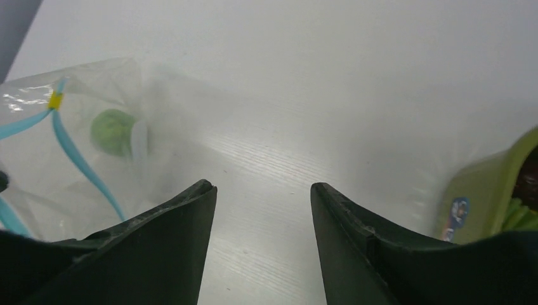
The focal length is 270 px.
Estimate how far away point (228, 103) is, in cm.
43.9
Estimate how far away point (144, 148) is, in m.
0.454
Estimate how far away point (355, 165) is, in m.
0.382
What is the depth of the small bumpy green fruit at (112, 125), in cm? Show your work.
True span ≈ 7.6 cm
Opposite edges: (108, 153), (115, 109)
Span in pixels = √((115 - 108)² + (153 - 109)²) = 45 px
Distance from the camera = focal length × true span / span in pixels = 270 × 7.6 / 45 = 45.6 cm
